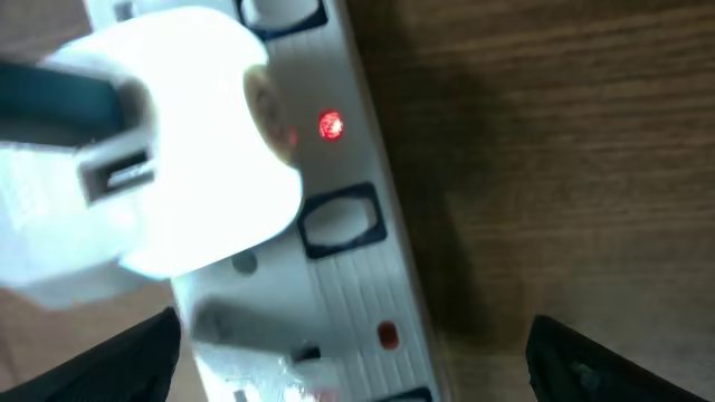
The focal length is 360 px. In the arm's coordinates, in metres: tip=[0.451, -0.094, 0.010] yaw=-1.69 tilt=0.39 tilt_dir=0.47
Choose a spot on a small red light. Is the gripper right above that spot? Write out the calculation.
Small red light: at (332, 125)
Going straight down, the gripper lands at: (353, 332)
Gap right in the picture ≈ -0.005 m
Gap up in the picture ≈ 0.054 m
Picture right, in the arm's axes = (cos(yaw), sin(yaw)) = (cos(-1.69), sin(-1.69)) = (-0.119, -0.993)
Picture up, in the arm's axes = (-sin(yaw), cos(yaw)) = (0.993, -0.119)
Move = gap right × picture right + gap up × picture up = -0.005 × (-0.119, -0.993) + 0.054 × (0.993, -0.119) = (0.054, -0.001) m
Goal = tip + move = (0.451, -0.094) + (0.054, -0.001) = (0.505, -0.095) m
Length of the move = √(0.054² + (-0.001)²) = 0.054 m
Lined up (within 0.02 m)? 0.054 ≥ 0.02, so no
